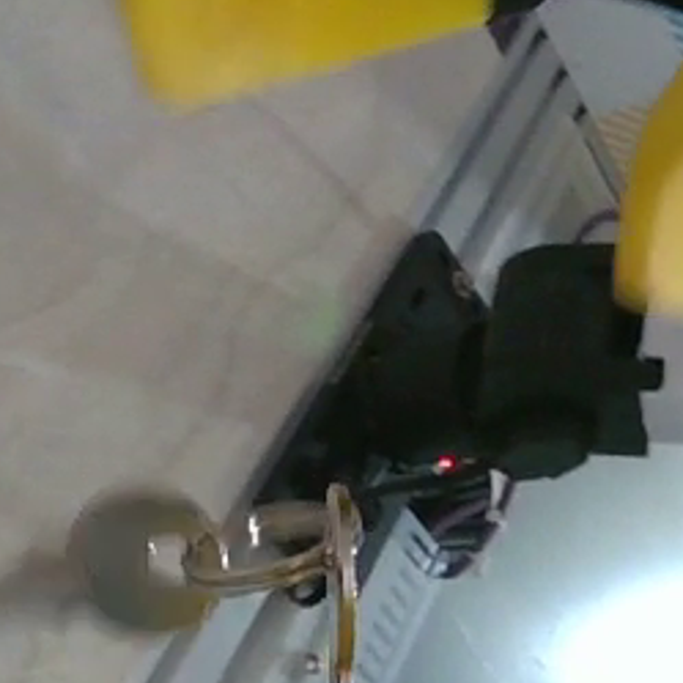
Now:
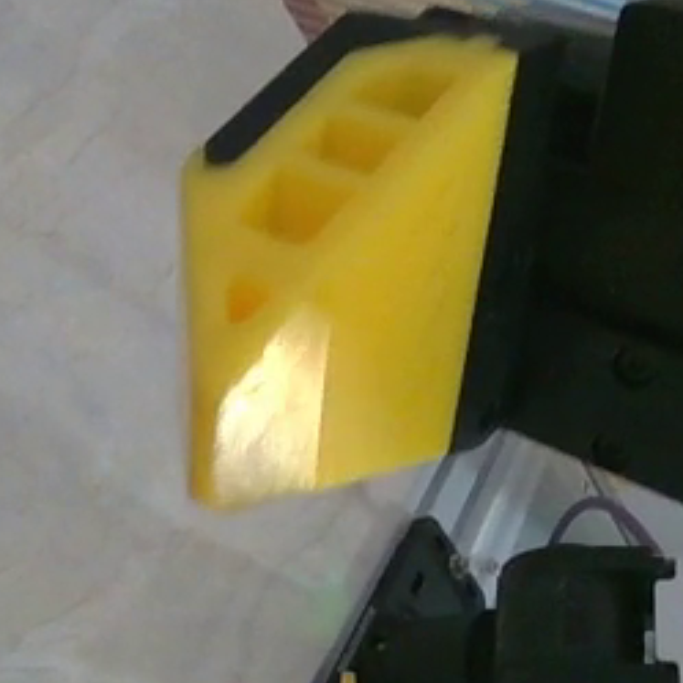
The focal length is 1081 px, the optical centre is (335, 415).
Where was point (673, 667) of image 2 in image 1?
[658, 363]
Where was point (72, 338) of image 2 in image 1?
[30, 24]
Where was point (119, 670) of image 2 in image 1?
[94, 372]
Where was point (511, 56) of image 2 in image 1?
moved
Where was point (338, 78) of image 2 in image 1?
moved
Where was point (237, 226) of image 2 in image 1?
moved
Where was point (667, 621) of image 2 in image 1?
[664, 323]
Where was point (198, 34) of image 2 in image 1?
out of view
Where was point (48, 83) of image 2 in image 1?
out of view
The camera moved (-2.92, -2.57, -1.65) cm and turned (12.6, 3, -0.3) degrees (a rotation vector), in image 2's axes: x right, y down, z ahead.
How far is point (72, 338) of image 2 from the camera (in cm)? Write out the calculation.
Match in image 1: (30, 24)
Lens distortion: small
Without the rotation = (30, 24) rotated by (-12.6, -3, 0.3) degrees = (-13, 271)
Parallax in x = -13 - 72 = -85 px
Pixels from centre = -13 - 335 = -348 px
Depth = (focal length × move right - pixels from centre × move ahead) / parallax = (1081 × (-2.92) - (-348) × (-1.65)) / (-85) = (-3156.52 - 574.2) / (-85) = -3730.72 / (-85) = 43.9 cm
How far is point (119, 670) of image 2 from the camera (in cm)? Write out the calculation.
Match in image 1: (94, 372)
Lens distortion: small
Without the rotation = (94, 372) rotated by (-12.6, -3, 0.3) degrees = (29, 612)
Parallax in x = 29 - 119 = -90 px
Pixels from centre = 29 - 335 = -306 px
Depth = (focal length × move right - pixels from centre × move ahead) / parallax = (1081 × (-2.92) - (-306) × (-1.65)) / (-90) = (-3156.52 - 504.9) / (-90) = -3661.42 / (-90) = 40.7 cm
